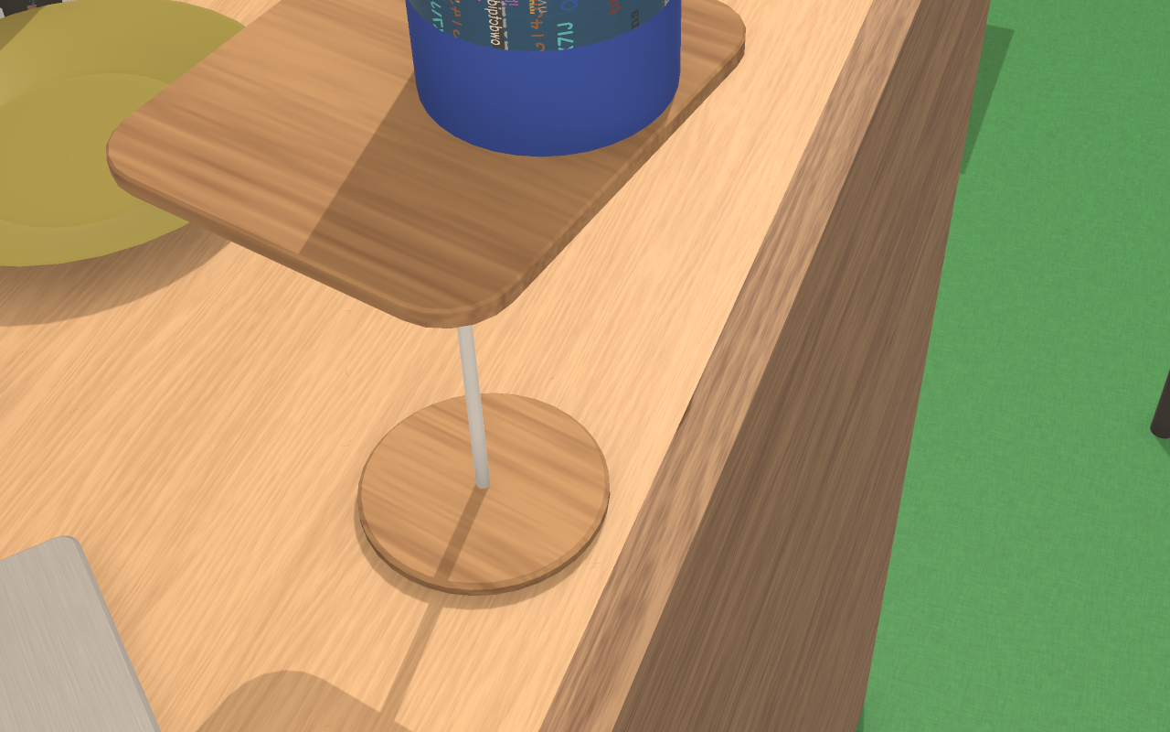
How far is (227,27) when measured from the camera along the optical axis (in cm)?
90.4

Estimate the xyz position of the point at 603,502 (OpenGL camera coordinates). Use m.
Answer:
(0.008, -0.058, -0.680)

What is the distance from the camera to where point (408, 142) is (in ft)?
1.688

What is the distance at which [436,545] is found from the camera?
0.666 m

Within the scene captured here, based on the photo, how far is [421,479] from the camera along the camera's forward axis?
0.691 meters

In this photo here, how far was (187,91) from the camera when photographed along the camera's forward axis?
53.6 centimetres

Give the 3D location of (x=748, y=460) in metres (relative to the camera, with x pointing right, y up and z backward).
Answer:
(0.059, -0.034, -0.579)

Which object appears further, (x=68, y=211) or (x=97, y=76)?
(x=97, y=76)

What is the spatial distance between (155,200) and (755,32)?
0.496 metres

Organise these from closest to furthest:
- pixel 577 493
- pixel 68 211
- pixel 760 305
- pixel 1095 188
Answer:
pixel 760 305 → pixel 577 493 → pixel 68 211 → pixel 1095 188

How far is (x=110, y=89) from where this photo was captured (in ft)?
2.937

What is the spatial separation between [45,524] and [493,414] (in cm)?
19.7

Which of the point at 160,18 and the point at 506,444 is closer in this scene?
the point at 506,444

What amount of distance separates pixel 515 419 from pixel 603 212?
0.152 m

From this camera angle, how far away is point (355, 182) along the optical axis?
502mm

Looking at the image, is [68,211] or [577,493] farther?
[68,211]

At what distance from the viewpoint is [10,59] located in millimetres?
903

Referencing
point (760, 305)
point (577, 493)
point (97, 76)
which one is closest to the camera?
point (760, 305)

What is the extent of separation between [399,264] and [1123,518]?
149.2cm

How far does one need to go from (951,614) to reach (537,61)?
1.350 metres

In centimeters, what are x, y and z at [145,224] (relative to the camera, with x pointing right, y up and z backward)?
(-21.8, 7.0, -80.0)

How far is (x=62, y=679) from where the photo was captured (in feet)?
2.040

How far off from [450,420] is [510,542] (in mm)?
74
